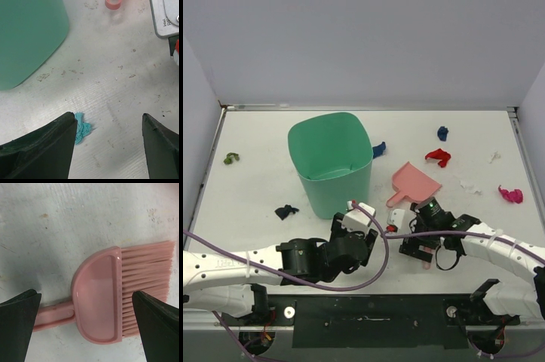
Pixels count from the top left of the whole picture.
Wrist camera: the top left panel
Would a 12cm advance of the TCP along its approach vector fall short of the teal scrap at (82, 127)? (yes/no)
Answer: No
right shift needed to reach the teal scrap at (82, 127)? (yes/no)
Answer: No
